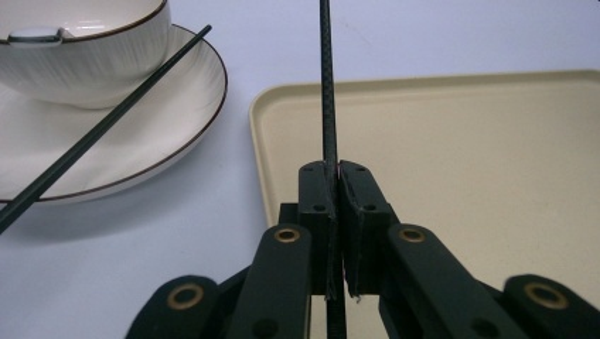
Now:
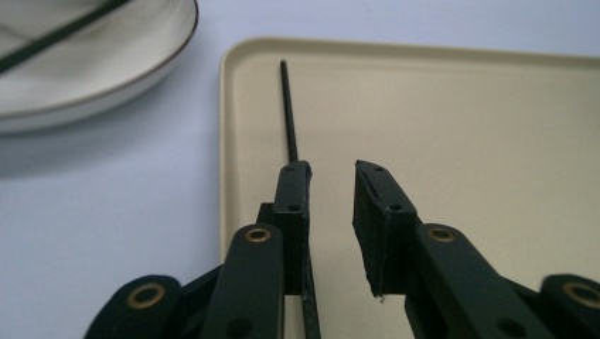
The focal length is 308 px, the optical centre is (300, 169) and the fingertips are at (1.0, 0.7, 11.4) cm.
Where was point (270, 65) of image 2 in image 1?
[291, 108]
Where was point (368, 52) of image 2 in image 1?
[373, 87]
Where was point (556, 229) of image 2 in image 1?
[554, 236]
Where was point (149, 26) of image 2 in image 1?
[180, 82]
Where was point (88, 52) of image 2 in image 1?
[137, 116]
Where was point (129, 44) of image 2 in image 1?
[168, 104]
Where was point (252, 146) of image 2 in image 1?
[285, 178]
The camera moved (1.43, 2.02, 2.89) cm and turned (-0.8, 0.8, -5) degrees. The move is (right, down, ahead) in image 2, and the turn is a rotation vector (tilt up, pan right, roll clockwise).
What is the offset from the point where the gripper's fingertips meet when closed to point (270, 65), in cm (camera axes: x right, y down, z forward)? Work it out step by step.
Same point in image 1: (291, 108)
Lens distortion: small
Corrected for the turn = (291, 108) rotated by (0.8, -0.8, 5) degrees = (292, 103)
Parallax in y = 103 - 65 = 38 px
Pixels from centre = 103 - 169 = -66 px
Depth = (focal length * move down - pixels from centre * move ahead) / parallax = (308 * 2.02 - (-66) * 2.89) / 38 = (622.16 - (-190.74)) / 38 = 812.9 / 38 = 21.4 cm
Right of the camera = (x - centre x) * depth / focal length = (270 - 300) * 21.4 / 308 = -2.1 cm
Down from the camera = (y - centre y) * depth / focal length = (65 - 169) * 21.4 / 308 = -7.2 cm
Offset = (right, down, depth) - fingertips = (-2.1, -7.2, 21.4) - (1.0, 0.7, 11.4) = (-3.1, -7.9, 10.0) cm
Between the fingers? no
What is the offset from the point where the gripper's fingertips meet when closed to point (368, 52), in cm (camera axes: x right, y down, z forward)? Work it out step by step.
Same point in image 1: (373, 87)
Lens distortion: small
Corrected for the turn = (373, 87) rotated by (0.8, -0.8, 5) degrees = (376, 89)
Parallax in y = 89 - 52 = 37 px
Pixels from centre = 89 - 169 = -80 px
Depth = (focal length * move down - pixels from centre * move ahead) / parallax = (308 * 2.02 - (-80) * 2.89) / 37 = (622.16 - (-231.2)) / 37 = 853.36 / 37 = 23.1 cm
Right of the camera = (x - centre x) * depth / focal length = (368 - 300) * 23.1 / 308 = 5.1 cm
Down from the camera = (y - centre y) * depth / focal length = (52 - 169) * 23.1 / 308 = -8.8 cm
Offset = (right, down, depth) - fingertips = (5.1, -8.8, 23.1) - (1.0, 0.7, 11.4) = (4.1, -9.5, 11.7) cm
Between the fingers? no
